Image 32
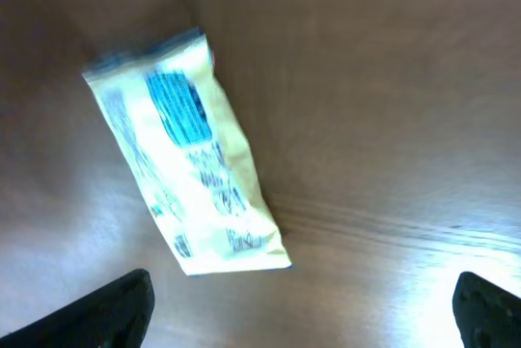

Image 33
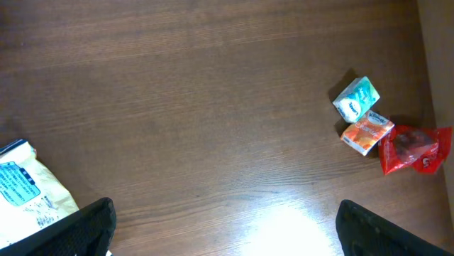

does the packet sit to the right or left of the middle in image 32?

left

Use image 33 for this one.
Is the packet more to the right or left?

right

